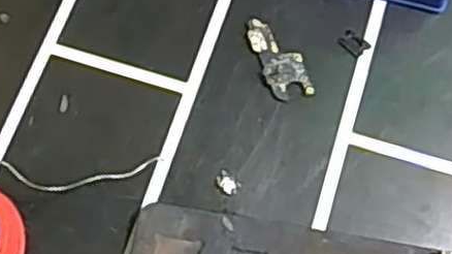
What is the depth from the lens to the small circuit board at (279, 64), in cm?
33.7
